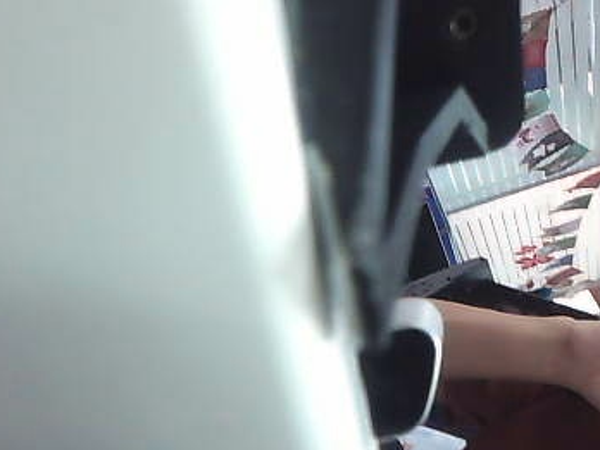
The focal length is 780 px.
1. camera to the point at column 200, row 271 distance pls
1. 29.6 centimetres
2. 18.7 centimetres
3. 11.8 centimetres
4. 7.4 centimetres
4. 7.4 centimetres
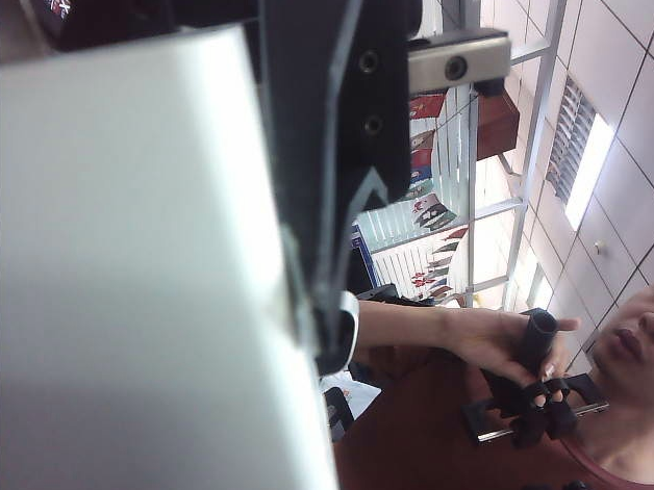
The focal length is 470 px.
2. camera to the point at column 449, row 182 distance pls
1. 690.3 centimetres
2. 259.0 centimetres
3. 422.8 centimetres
2. 259.0 centimetres
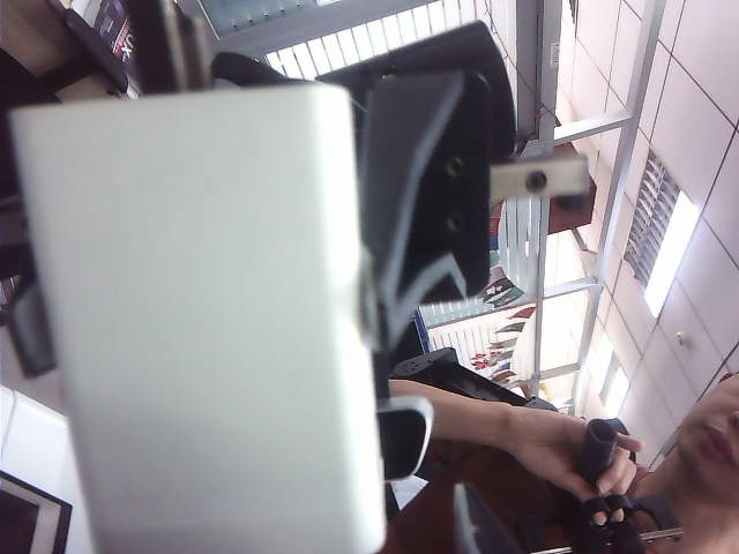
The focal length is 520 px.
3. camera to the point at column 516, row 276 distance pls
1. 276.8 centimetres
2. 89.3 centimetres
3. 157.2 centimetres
1. 276.8 centimetres
